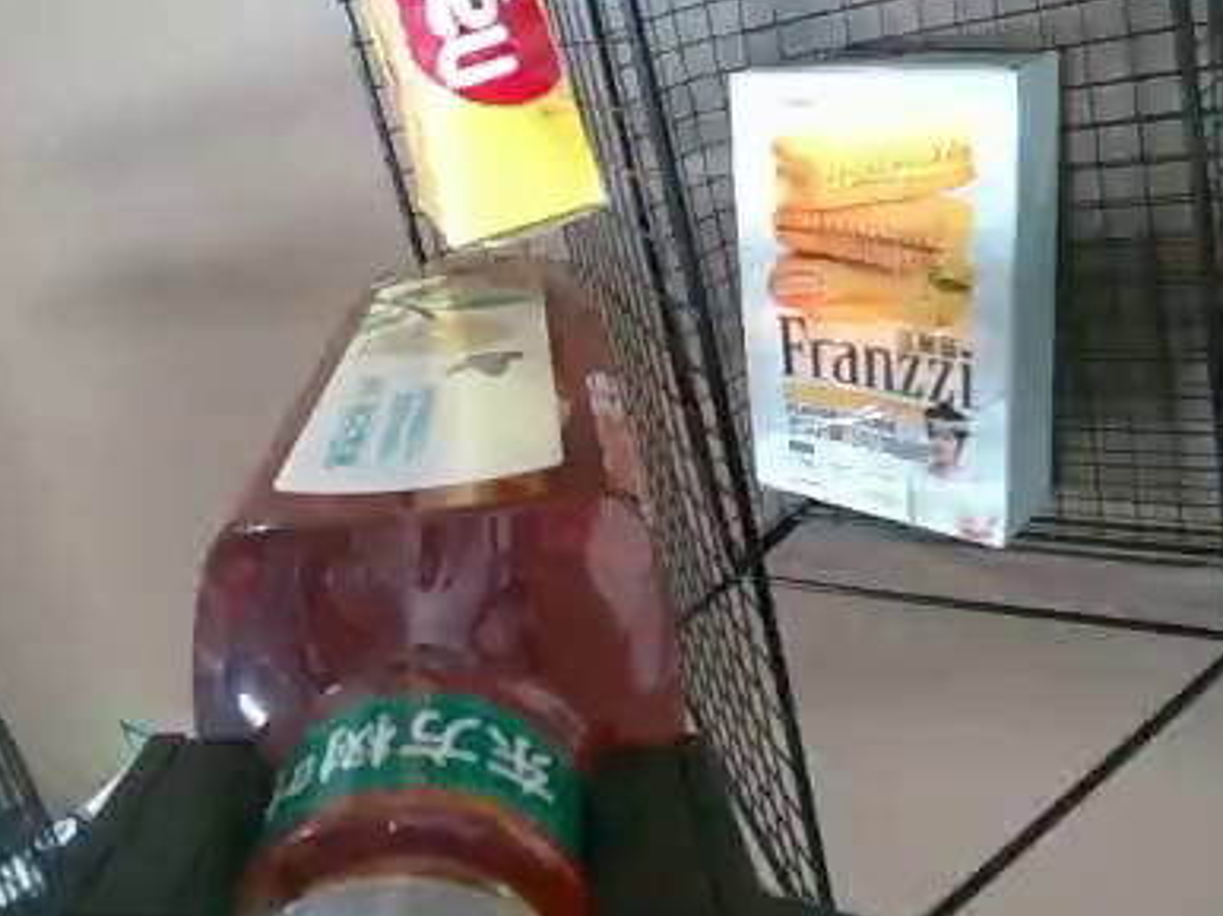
1. how wide is the white Franzzi box, more than 19 centimetres?
[A] Yes
[B] No
B
2. How long does the white Franzzi box measure from end to end?
[A] 1.6 centimetres
[B] 15.8 centimetres
[C] 3.5 centimetres
[D] 7.4 centimetres
B
3. Which is at a greater distance from the camera, the white Franzzi box or the Oriental Leaf beverage?
[A] the white Franzzi box
[B] the Oriental Leaf beverage
A
